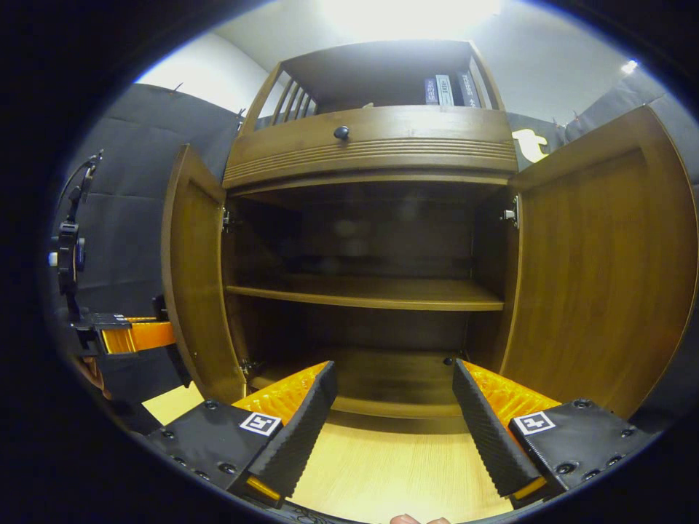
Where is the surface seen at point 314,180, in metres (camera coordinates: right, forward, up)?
(-0.060, 0.354, 0.148)

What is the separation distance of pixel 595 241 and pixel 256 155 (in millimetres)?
512

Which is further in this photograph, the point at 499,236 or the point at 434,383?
the point at 434,383

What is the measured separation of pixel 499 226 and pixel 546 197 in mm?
158

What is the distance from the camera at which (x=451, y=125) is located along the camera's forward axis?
28.0 cm

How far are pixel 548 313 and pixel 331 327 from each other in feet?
2.221

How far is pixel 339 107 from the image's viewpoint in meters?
0.735

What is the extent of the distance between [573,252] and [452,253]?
1.626 ft

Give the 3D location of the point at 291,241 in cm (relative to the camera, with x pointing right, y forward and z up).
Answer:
(-18.0, 70.3, 7.2)

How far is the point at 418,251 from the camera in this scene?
2.134 feet

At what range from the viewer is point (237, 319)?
1.543 feet

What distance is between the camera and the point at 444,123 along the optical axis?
28.3 cm

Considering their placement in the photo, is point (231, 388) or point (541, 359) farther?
point (231, 388)

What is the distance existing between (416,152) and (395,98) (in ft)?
2.084

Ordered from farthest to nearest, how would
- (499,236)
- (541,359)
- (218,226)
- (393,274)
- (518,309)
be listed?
1. (393,274)
2. (218,226)
3. (499,236)
4. (518,309)
5. (541,359)

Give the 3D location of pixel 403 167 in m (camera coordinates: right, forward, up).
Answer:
(0.073, 0.307, 0.158)

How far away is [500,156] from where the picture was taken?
25.7cm

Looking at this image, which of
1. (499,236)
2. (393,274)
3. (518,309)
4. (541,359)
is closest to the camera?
(541,359)

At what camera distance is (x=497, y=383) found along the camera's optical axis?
0.289ft

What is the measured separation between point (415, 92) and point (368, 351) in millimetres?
1039

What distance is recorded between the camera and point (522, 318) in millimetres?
229

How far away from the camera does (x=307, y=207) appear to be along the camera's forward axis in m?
0.738
